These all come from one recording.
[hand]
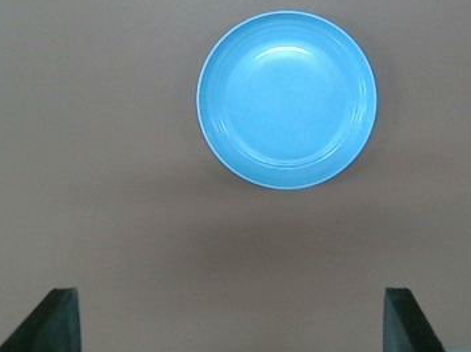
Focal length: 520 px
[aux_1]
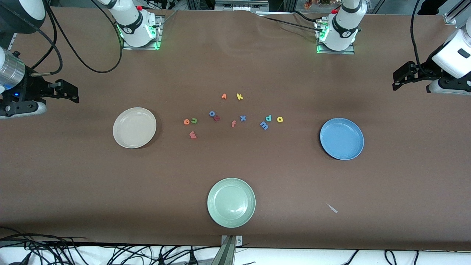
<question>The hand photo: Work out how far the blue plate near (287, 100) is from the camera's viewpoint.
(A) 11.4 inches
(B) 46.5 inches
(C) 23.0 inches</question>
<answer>(C)</answer>
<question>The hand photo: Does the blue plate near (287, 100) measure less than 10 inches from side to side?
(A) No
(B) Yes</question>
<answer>(B)</answer>
